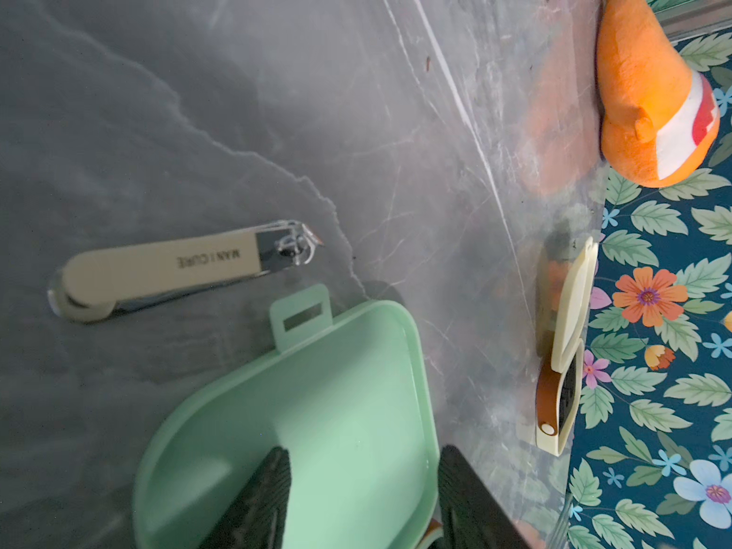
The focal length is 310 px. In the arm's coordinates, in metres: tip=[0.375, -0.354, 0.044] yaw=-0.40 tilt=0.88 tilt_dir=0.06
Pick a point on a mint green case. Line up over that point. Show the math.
Mint green case: at (333, 396)
Where the gripper would land: (318, 430)
Offset right in the picture ≈ 0.007 m
Offset up in the picture ≈ 0.009 m
Picture right, in the arm's axes = (cos(yaw), sin(yaw)) = (cos(-0.40), sin(-0.40)) = (0.921, -0.389)
Picture up, in the arm's axes = (-sin(yaw), cos(yaw)) = (0.389, 0.921)
Move = offset right · picture right + offset up · picture up = 0.007 · (0.921, -0.389) + 0.009 · (0.389, 0.921) = (0.010, 0.006) m
Target = tip + move = (0.375, -0.354) + (0.010, 0.006) = (0.385, -0.348) m
Distance to move = √(0.010² + 0.006²) = 0.012 m
Lined up before moving (within 0.02 m)? 0.012 < 0.02, so yes
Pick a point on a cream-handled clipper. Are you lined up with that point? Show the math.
Cream-handled clipper: at (126, 278)
Where the gripper would land: (318, 430)
Offset right in the picture ≈ -0.050 m
Offset up in the picture ≈ 0.055 m
Picture right, in the arm's axes = (cos(yaw), sin(yaw)) = (cos(-0.40), sin(-0.40)) = (0.921, -0.389)
Picture up, in the arm's axes = (-sin(yaw), cos(yaw)) = (0.389, 0.921)
Move = offset right · picture right + offset up · picture up = -0.050 · (0.921, -0.389) + 0.055 · (0.389, 0.921) = (-0.025, 0.070) m
Target = tip + move = (0.375, -0.354) + (-0.025, 0.070) = (0.350, -0.284) m
Distance to move = √((-0.025)² + 0.070²) = 0.074 m
Lined up (within 0.02 m)? 0.074 ≥ 0.02, so no
